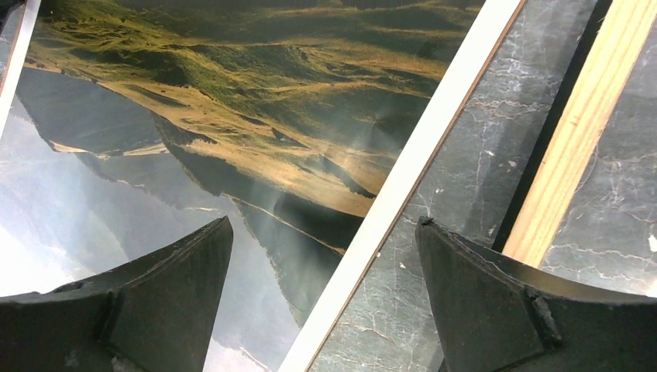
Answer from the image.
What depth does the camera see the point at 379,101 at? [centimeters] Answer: 17.0
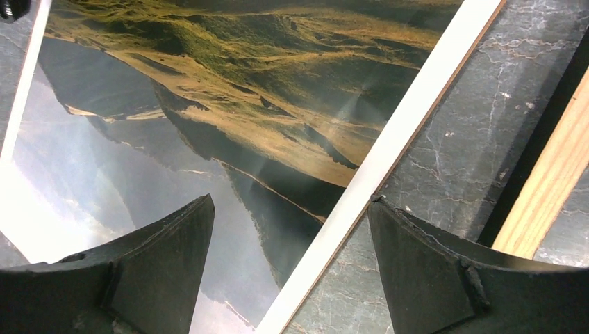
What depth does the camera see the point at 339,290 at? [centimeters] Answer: 17.5
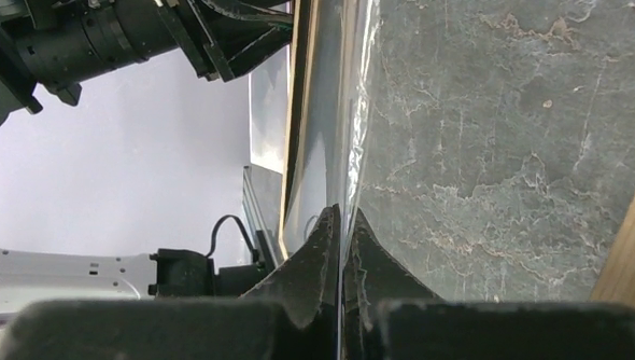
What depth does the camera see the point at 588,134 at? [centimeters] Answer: 12.5
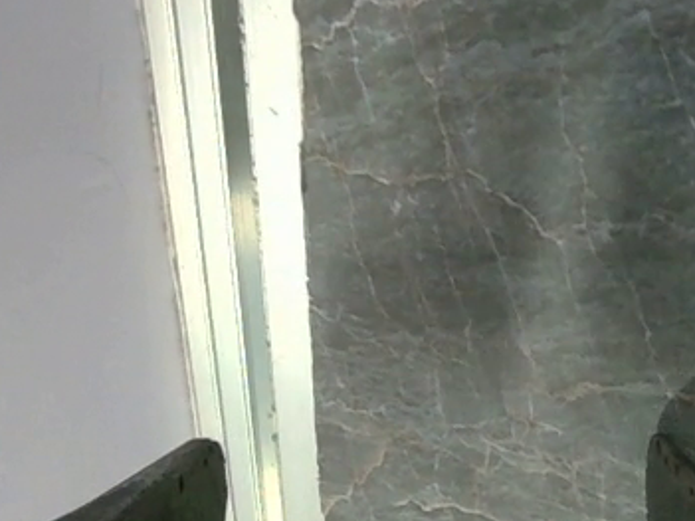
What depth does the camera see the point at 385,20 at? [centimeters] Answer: 14.5
